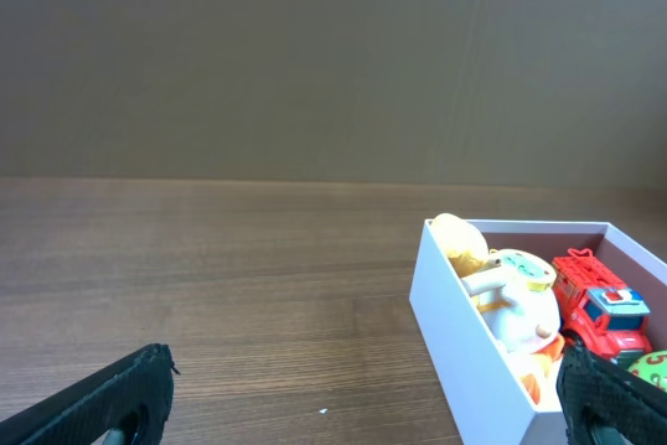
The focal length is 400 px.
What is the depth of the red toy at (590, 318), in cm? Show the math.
Real span ≈ 6.4 cm
Opposite edges: (571, 340), (623, 282)
Apparent span = sqrt((623 - 571)^2 + (340 - 282)^2) = 78 px
Depth = focal length * real span / apparent span = 400 * 6.4 / 78 = 32.8 cm
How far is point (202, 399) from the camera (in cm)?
27.5
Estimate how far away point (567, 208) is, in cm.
63.4
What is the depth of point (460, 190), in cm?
65.4
